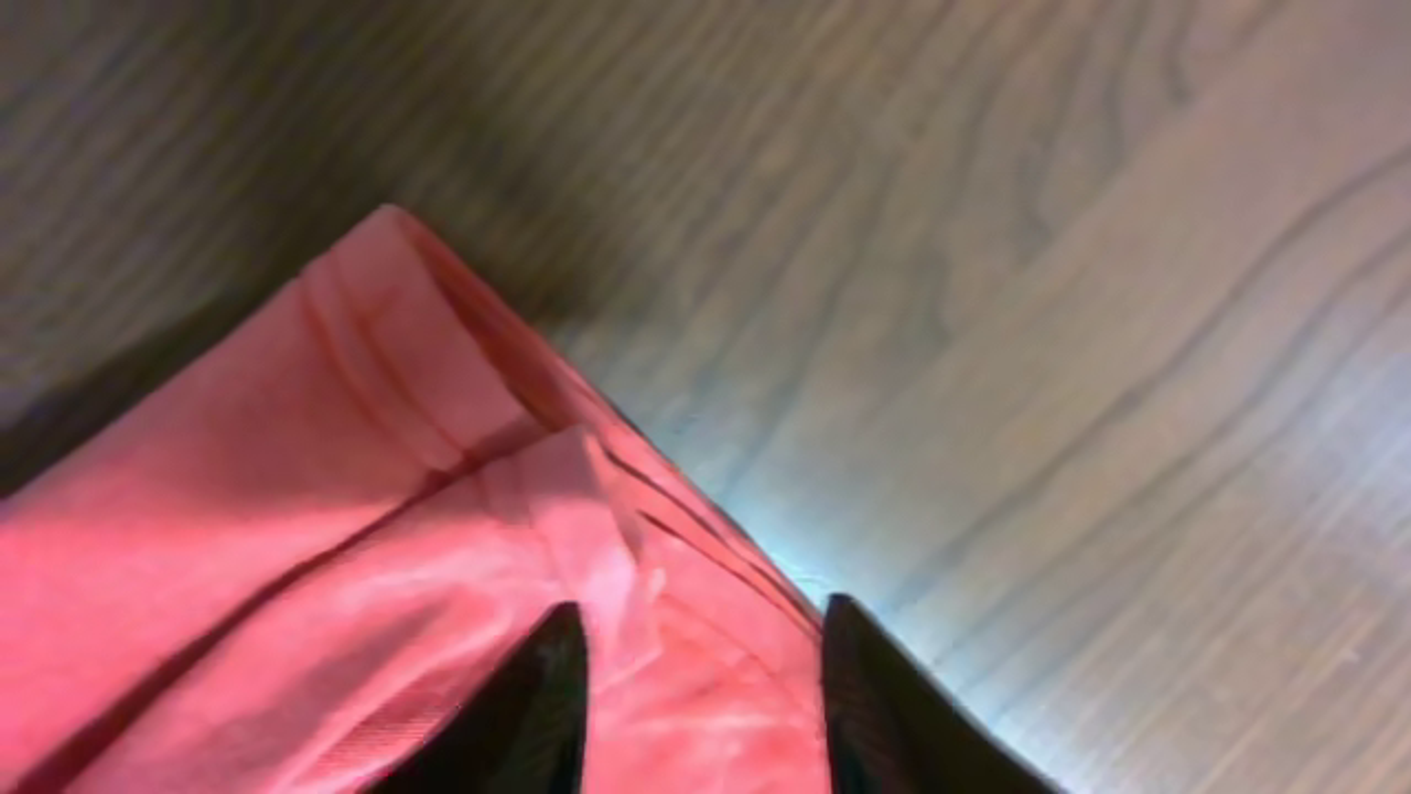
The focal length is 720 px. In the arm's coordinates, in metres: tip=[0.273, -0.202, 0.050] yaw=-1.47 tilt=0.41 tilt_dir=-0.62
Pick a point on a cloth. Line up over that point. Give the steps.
Cloth: at (287, 559)
Spot straight below the gripper: (630, 537)
Offset right in the picture ≈ -0.064 m
Offset up in the picture ≈ -0.002 m
Picture right, in the arm's axes = (cos(yaw), sin(yaw)) = (cos(-1.47), sin(-1.47)) = (0.101, -0.995)
Picture up, in the arm's axes = (-sin(yaw), cos(yaw)) = (0.995, 0.101)
Move = offset right × picture right + offset up × picture up = -0.064 × (0.101, -0.995) + (-0.002) × (0.995, 0.101) = (-0.008, 0.063) m
Goal = tip + move = (0.273, -0.202) + (-0.008, 0.063) = (0.265, -0.139) m
Distance to move = √((-0.008)² + 0.063²) = 0.064 m
Already lined up (within 0.02 m)? 0.064 ≥ 0.02, so no
